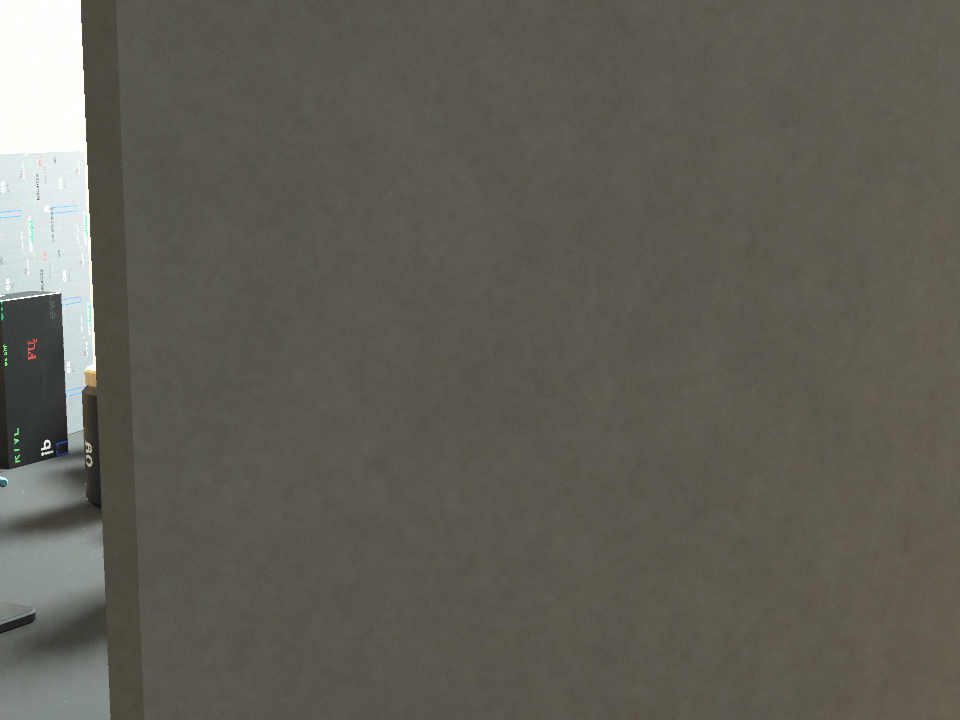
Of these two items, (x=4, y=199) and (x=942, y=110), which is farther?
(x=4, y=199)

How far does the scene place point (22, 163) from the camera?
5.585 feet

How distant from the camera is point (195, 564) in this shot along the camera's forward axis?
661 millimetres

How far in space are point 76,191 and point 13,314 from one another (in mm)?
225

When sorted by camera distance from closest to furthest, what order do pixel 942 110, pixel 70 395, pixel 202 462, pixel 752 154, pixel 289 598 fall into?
pixel 202 462 < pixel 289 598 < pixel 752 154 < pixel 942 110 < pixel 70 395

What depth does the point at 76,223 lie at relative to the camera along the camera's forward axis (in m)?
1.793

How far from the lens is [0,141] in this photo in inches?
79.95

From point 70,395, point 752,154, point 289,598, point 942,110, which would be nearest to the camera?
point 289,598

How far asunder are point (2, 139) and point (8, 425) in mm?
545

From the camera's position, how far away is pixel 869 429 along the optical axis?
1.124 metres

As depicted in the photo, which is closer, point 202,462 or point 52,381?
point 202,462

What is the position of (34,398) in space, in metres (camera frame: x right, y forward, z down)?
(-0.431, 1.643, 0.037)

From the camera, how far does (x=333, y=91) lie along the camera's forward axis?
70.1cm

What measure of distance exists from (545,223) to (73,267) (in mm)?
1072

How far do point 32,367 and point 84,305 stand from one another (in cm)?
18.7

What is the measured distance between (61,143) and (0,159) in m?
0.440

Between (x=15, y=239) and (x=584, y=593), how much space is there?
1.000 meters

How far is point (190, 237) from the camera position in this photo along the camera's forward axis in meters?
0.646

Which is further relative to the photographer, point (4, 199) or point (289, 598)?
point (4, 199)

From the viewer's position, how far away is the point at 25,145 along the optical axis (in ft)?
6.755

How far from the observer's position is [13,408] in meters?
1.618

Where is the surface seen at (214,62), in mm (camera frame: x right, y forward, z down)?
(-101, 649, -114)

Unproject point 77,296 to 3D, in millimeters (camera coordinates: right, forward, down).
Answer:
(-426, 1800, -67)
